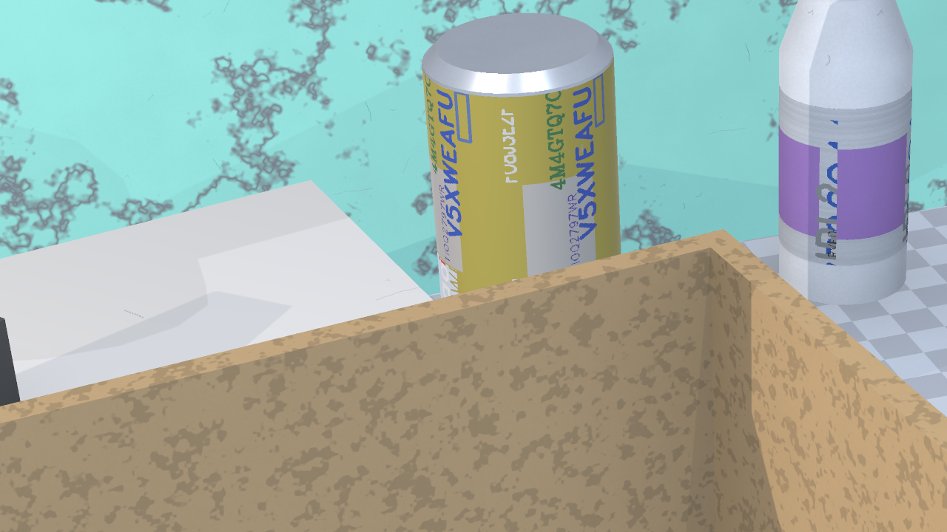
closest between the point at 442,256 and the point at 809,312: the point at 809,312
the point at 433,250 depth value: 96 cm
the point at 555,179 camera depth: 58 cm
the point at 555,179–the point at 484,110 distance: 3 cm
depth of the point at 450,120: 58 cm
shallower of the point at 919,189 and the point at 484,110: the point at 484,110
